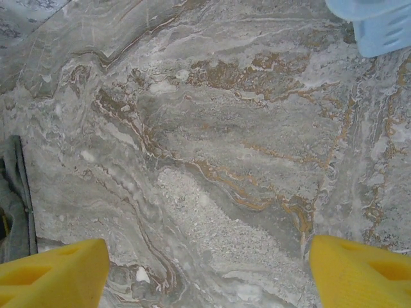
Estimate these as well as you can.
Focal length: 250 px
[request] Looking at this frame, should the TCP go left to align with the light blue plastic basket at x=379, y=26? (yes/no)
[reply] no
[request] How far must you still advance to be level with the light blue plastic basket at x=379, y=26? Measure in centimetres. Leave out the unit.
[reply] 7.7
